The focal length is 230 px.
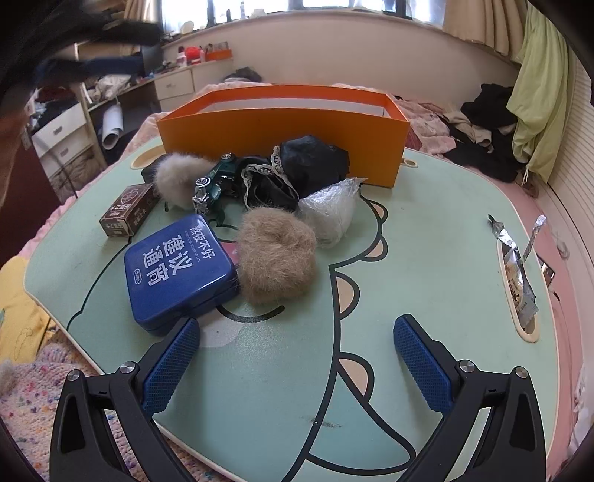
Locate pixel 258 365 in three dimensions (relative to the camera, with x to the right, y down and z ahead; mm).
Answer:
(-19, 56, 102)

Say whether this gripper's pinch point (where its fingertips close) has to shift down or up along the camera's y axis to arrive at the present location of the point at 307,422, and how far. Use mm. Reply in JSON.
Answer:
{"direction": "down", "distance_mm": 42}

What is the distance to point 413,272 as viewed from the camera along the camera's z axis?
138mm

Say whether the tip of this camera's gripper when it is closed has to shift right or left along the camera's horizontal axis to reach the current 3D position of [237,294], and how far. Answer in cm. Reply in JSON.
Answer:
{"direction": "left", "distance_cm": 3.6}

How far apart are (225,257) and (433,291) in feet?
0.42

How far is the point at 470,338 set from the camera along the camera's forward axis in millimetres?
104

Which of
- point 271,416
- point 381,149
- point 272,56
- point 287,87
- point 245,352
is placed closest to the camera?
point 271,416

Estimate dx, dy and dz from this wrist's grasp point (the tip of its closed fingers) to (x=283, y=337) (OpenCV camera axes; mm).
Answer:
(-8, 8, -17)

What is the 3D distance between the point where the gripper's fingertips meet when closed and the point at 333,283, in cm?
2.7

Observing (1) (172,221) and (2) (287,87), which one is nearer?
(1) (172,221)

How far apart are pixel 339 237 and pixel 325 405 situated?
0.314 feet

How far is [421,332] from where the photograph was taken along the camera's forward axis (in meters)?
0.09

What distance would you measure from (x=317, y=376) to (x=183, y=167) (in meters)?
0.17

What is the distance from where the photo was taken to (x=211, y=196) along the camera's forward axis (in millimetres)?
154

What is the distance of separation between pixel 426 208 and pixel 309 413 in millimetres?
186

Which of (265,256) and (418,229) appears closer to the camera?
(265,256)

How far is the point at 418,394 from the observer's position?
8.8cm

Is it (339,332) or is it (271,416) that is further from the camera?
(339,332)

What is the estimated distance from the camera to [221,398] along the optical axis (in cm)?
9.0

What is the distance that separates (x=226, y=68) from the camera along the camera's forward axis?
1.11m

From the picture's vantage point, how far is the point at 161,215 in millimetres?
179

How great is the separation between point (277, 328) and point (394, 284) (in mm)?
76

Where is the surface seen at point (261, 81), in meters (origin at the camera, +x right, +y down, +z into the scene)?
(-0.240, -1.147, 1.206)

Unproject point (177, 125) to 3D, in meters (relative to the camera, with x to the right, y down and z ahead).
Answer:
(-0.116, -0.123, 0.175)

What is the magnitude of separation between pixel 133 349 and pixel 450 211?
0.28m

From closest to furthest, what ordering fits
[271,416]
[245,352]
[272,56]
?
[271,416] → [245,352] → [272,56]

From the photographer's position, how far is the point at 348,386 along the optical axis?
0.10 metres
